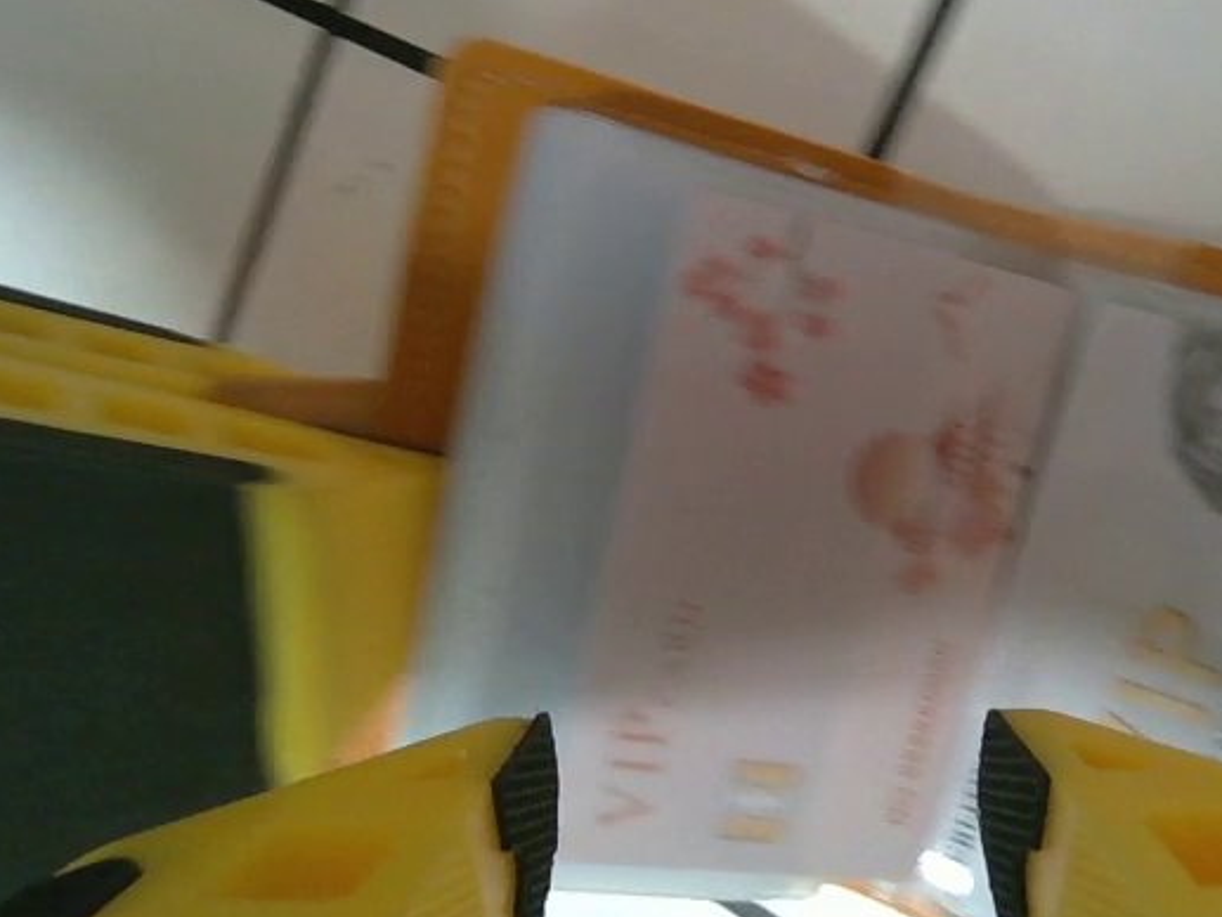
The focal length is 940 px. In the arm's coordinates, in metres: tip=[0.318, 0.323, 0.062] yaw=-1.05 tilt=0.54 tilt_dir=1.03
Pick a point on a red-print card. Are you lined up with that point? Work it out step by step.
Red-print card: at (795, 551)
Spot straight below the gripper: (830, 682)
Offset right in the picture ≈ -0.004 m
Offset up in the picture ≈ 0.017 m
Picture right, in the arm's axes = (cos(yaw), sin(yaw)) = (cos(-1.05), sin(-1.05)) = (0.498, -0.867)
Picture up, in the arm's axes = (-sin(yaw), cos(yaw)) = (0.867, 0.498)
Move = offset right × picture right + offset up × picture up = -0.004 × (0.498, -0.867) + 0.017 × (0.867, 0.498) = (0.013, 0.012) m
Target = tip + move = (0.318, 0.323) + (0.013, 0.012) = (0.331, 0.335) m
Length of the move = √(0.013² + 0.012²) = 0.018 m
Lined up (within 0.02 m)? 0.018 < 0.02, so yes
